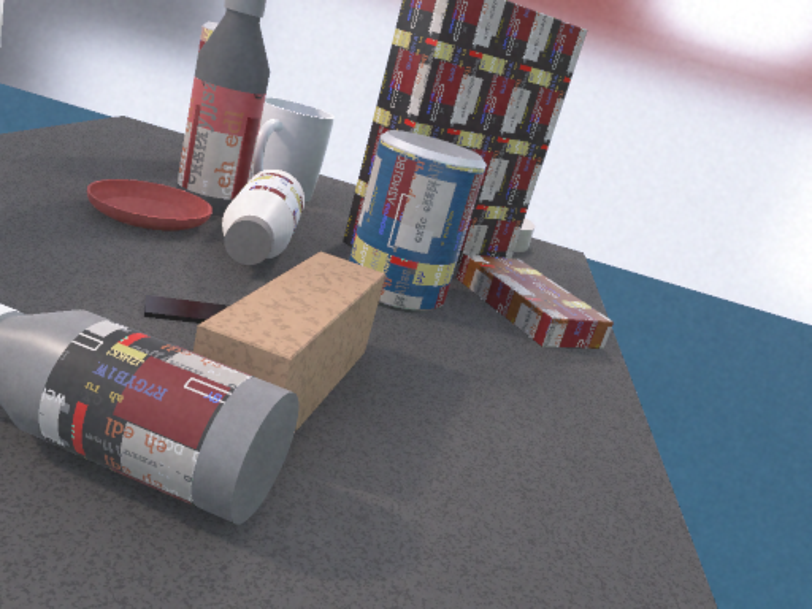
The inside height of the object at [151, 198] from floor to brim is 1.1 centimeters.
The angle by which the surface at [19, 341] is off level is 49 degrees.
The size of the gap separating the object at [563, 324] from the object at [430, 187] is 4.2 centimeters.
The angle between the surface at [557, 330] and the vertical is 1 degree.
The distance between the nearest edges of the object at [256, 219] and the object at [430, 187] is 4.3 centimeters.
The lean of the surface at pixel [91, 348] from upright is 63 degrees.
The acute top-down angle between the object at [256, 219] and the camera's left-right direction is 88 degrees.
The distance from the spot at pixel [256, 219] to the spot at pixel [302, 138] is 21.4 centimeters.
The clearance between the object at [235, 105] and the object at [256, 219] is 0.8 centimeters.
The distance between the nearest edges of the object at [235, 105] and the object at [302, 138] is 1.6 centimeters.
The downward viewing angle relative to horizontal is 20 degrees.
